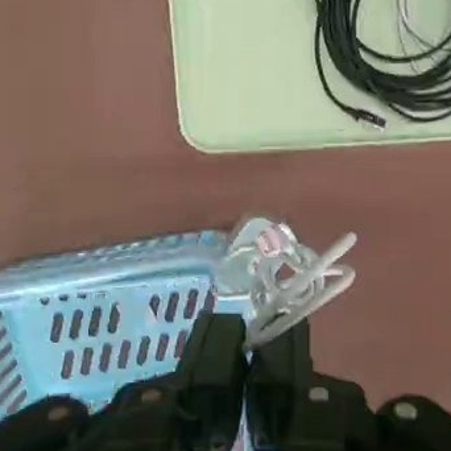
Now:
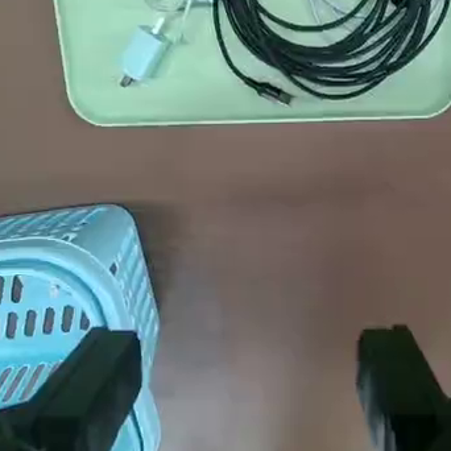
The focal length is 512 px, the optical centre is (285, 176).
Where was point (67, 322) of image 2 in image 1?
[161, 351]
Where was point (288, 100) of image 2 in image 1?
[382, 124]
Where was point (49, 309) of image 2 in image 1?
[145, 338]
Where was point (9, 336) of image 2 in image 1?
[102, 370]
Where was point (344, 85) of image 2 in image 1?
[432, 109]
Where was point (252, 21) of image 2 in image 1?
[353, 54]
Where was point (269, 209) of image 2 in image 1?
[362, 227]
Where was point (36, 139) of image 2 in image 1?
[144, 168]
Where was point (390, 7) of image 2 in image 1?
out of view
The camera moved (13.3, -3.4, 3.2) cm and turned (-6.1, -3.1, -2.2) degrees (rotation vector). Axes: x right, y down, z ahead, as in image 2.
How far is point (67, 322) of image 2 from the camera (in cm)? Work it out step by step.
Same point in image 1: (161, 351)
Lens distortion: small
Without the rotation = (161, 351) rotated by (6.1, 3.1, 2.2) degrees = (188, 286)
Disparity in x = 188 - 67 = 121 px
Pixels from centre = 188 - 285 = -97 px
Depth = (focal length × move right - pixels from centre × move ahead) / disparity = (512 × 13.3 - (-97) × 3.2) / 121 = (6809.6 - (-310.4)) / 121 = 7120 / 121 = 58.8 cm
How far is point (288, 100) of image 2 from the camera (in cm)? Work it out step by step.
Same point in image 1: (382, 124)
Lens distortion: small
Without the rotation = (382, 124) rotated by (6.1, 3.1, 2.2) degrees = (416, 72)
Disparity in x = 416 - 288 = 128 px
Pixels from centre = 416 - 285 = 131 px
Depth = (focal length × move right - pixels from centre × move ahead) / disparity = (512 × 13.3 - 131 × 3.2) / 128 = (6809.6 - 419.2) / 128 = 6390.4 / 128 = 49.9 cm
